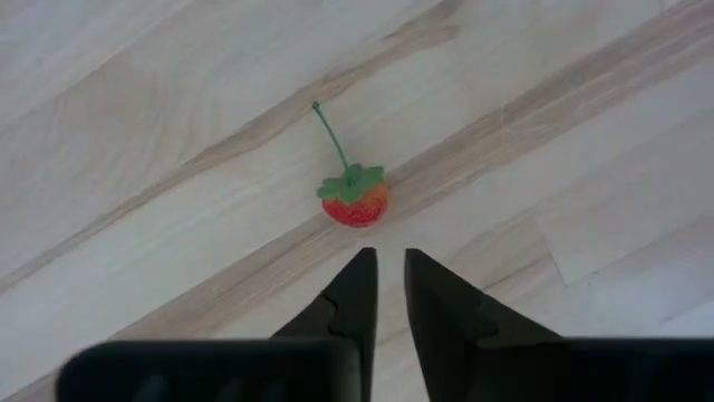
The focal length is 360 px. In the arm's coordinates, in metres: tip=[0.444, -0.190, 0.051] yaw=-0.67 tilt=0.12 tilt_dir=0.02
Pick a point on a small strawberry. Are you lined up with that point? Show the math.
Small strawberry: at (353, 193)
Going straight down, the gripper lands at: (377, 226)
Gap right in the picture ~ -0.010 m
Gap up in the picture ~ 0.014 m
Picture right, in the arm's axes = (cos(yaw), sin(yaw)) = (cos(-0.67), sin(-0.67)) = (0.784, -0.621)
Picture up, in the arm's axes = (-sin(yaw), cos(yaw)) = (0.621, 0.784)
Move = gap right * picture right + gap up * picture up = -0.010 * (0.784, -0.621) + 0.014 * (0.621, 0.784) = (0.001, 0.017) m
Goal = tip + move = (0.444, -0.190) + (0.001, 0.017) = (0.445, -0.173) m
Distance to move = sqrt(0.001**2 + 0.017**2) = 0.017 m
Lined up (within 0.02 m)? 0.017 < 0.02, so yes
